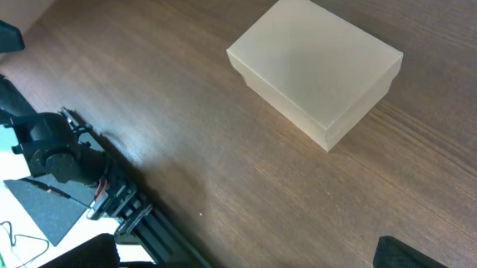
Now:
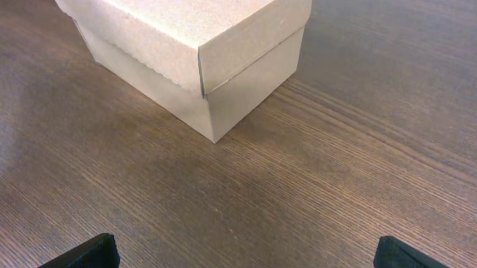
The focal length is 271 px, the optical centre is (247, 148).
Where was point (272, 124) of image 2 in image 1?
[365, 139]
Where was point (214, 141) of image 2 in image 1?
[327, 150]
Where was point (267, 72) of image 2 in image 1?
[364, 109]
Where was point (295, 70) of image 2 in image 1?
[385, 93]
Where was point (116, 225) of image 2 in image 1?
[278, 197]
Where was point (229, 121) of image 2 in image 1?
[337, 140]
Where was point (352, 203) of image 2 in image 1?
[410, 197]
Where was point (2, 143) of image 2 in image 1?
[211, 146]
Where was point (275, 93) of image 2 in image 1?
[369, 113]
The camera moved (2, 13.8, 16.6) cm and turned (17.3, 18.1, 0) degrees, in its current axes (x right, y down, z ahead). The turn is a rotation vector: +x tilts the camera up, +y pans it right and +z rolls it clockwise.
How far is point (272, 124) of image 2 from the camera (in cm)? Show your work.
Same point in image 1: (365, 139)
Lens distortion: small
Corrected for the turn = (365, 139) rotated by (-17.3, -18.1, 0) degrees = (275, 221)
Shift in y = 221 − 124 = 97 px
Pixels from centre = 221 − 148 = 73 px
Depth = (focal length × move down − pixels from centre × move ahead) / shift = (271 × 13.8 − 73 × 16.6) / 97 = (3739.8 − 1211.8) / 97 = 2528 / 97 = 26.1 cm
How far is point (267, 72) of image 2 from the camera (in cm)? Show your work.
Same point in image 1: (364, 109)
Lens distortion: small
Corrected for the turn = (364, 109) rotated by (-17.3, -18.1, 0) degrees = (272, 192)
Shift in y = 192 − 72 = 120 px
Pixels from centre = 192 − 148 = 44 px
Depth = (focal length × move down − pixels from centre × move ahead) / shift = (271 × 13.8 − 44 × 16.6) / 120 = (3739.8 − 730.4) / 120 = 3009.4 / 120 = 25.1 cm
